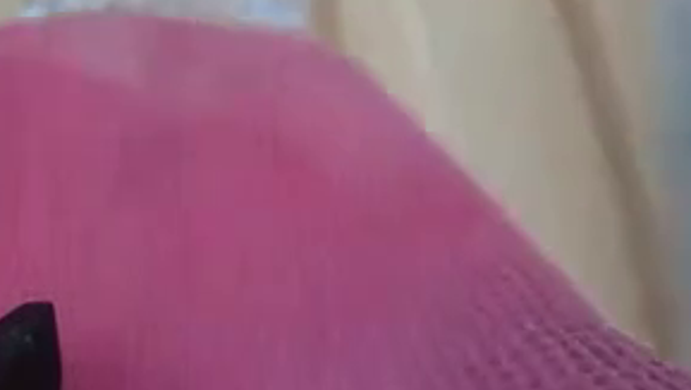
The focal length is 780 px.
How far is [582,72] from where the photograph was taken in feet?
1.27

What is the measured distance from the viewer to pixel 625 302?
1.162 ft

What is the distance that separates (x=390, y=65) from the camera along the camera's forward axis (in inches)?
15.32

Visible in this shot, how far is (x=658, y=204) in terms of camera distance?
14.49 inches

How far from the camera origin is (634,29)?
39.3 centimetres

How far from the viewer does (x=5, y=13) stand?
401 millimetres

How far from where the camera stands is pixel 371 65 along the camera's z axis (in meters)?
0.39

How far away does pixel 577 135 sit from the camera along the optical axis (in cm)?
37.8

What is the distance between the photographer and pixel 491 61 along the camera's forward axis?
1.277 ft
